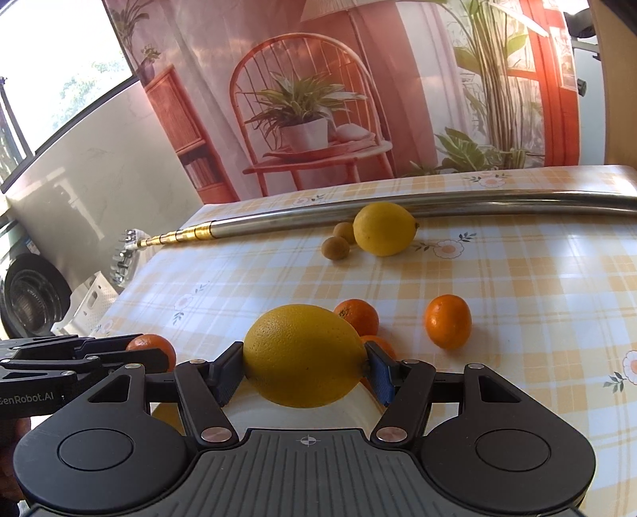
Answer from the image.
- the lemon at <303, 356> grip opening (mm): 53
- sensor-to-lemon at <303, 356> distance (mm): 117
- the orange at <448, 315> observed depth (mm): 185
